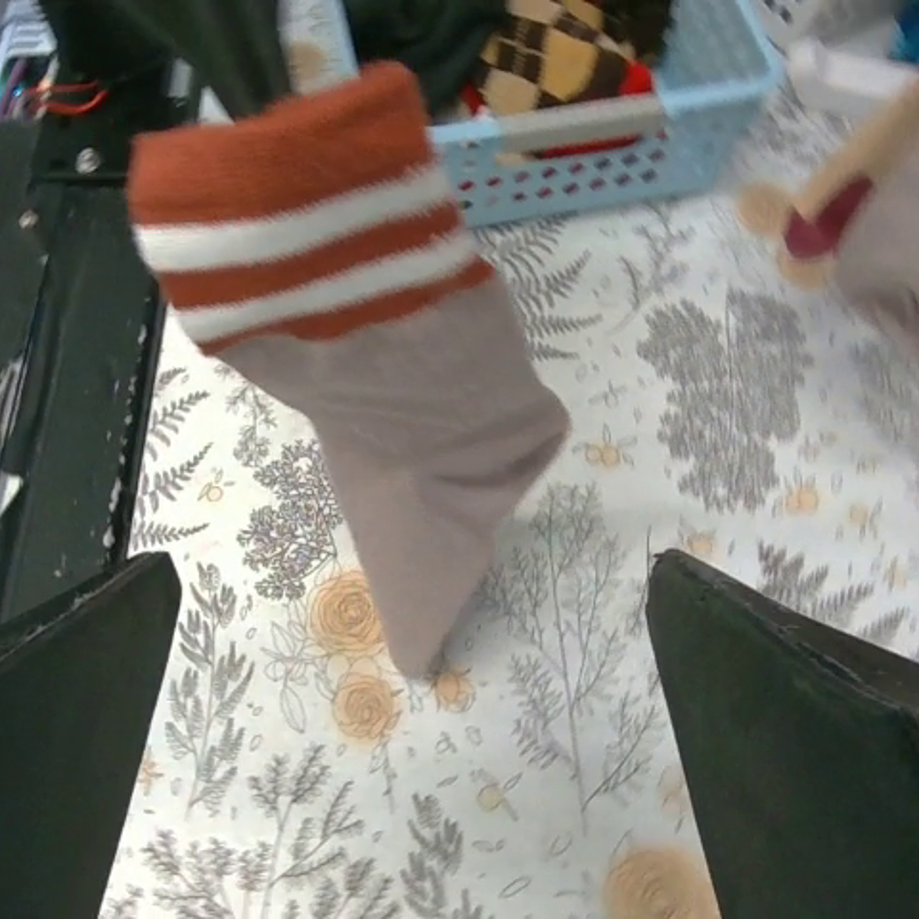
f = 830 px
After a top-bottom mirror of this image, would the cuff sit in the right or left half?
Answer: left
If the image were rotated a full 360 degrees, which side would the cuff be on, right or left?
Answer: left
